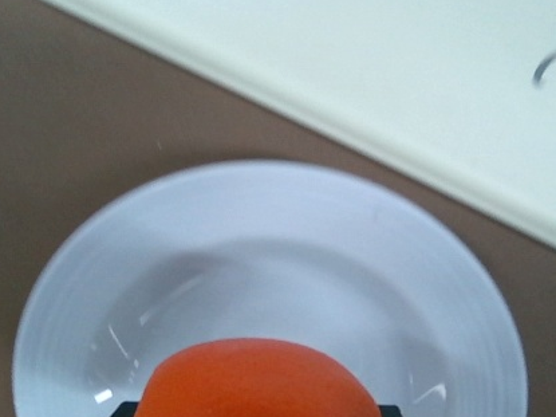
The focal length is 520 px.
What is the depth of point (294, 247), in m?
0.216
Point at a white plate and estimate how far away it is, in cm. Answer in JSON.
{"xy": [310, 255], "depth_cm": 21.9}
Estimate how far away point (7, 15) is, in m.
0.212
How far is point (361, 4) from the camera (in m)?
0.203
